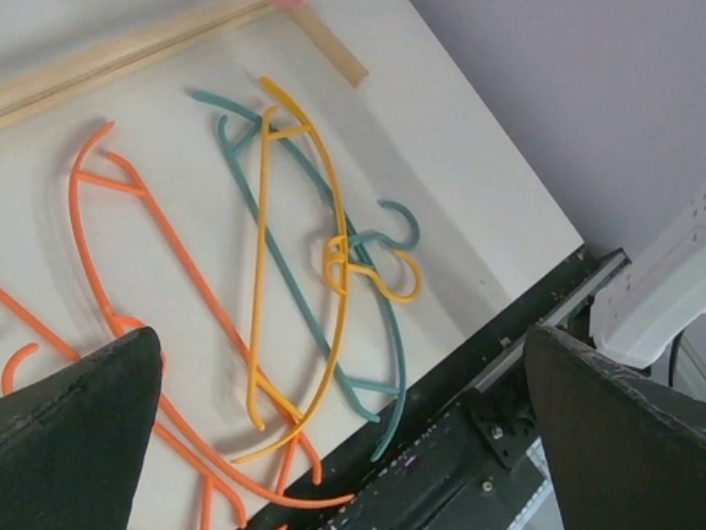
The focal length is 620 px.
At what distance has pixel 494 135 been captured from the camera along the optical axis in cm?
84.3

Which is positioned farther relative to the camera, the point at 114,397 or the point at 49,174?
the point at 49,174

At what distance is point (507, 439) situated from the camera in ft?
2.02

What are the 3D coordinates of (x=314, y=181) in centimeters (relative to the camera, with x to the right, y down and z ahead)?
(-4.1, -8.8, 65.0)

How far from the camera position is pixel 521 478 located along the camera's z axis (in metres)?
0.61

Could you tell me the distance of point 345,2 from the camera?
2.640ft

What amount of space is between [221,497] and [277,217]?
26.4 cm

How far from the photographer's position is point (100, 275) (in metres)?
0.50

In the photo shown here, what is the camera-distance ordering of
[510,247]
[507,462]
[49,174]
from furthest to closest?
1. [510,247]
2. [507,462]
3. [49,174]

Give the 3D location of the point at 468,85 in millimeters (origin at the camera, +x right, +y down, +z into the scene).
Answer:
(160, -249, 861)

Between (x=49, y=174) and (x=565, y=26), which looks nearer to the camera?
(x=49, y=174)

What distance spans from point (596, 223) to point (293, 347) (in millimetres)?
534

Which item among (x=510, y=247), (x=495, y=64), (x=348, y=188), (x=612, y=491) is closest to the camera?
(x=612, y=491)

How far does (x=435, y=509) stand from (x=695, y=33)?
1.984ft

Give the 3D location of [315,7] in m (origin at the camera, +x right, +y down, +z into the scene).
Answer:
(-0.047, -0.321, 0.770)

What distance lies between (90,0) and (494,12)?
1.748ft

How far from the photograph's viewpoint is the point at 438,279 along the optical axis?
0.68m

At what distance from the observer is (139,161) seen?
0.56m

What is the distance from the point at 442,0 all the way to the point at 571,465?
0.90 m

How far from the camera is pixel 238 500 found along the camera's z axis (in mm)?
472

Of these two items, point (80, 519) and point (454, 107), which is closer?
point (80, 519)

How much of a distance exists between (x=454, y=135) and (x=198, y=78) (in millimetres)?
335

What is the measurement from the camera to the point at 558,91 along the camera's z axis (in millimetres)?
848
